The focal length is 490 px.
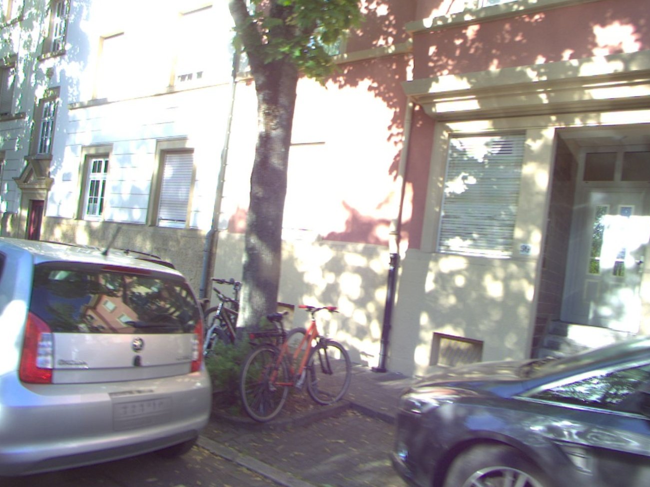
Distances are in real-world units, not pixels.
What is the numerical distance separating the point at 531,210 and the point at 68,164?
12.6 metres

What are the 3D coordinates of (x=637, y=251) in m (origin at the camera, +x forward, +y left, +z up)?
(7.61, -4.85, -0.12)

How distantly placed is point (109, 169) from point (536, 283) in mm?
10739

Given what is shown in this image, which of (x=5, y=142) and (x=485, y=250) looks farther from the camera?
(x=5, y=142)

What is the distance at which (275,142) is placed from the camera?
5.43m

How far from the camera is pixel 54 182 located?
14.5 m

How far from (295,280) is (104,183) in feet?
24.5

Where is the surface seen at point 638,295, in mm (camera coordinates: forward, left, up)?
(6648, -4277, -687)

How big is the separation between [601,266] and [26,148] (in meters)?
16.3

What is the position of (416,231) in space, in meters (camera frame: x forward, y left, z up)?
(7.56, -1.41, 0.17)

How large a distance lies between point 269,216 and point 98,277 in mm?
2473

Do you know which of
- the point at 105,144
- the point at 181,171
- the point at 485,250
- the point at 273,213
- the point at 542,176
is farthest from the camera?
the point at 105,144

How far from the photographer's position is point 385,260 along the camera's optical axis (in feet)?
25.6

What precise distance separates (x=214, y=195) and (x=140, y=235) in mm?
2523

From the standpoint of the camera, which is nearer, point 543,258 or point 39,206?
point 543,258

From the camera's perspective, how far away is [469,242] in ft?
23.7

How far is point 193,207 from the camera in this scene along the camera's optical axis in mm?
10711

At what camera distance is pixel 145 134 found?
12.1 meters

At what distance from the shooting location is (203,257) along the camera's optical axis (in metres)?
10.3

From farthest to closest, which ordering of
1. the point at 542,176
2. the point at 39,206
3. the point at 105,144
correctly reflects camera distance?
the point at 39,206, the point at 105,144, the point at 542,176

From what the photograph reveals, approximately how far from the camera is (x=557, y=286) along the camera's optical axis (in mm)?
8135

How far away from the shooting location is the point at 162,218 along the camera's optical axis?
1168 cm

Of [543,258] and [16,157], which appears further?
[16,157]
